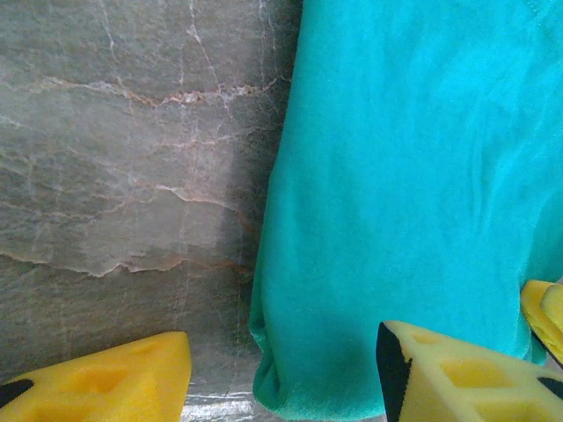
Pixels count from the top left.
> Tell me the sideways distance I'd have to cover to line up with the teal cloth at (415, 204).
5 cm right
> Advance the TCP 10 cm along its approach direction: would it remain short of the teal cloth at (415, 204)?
no
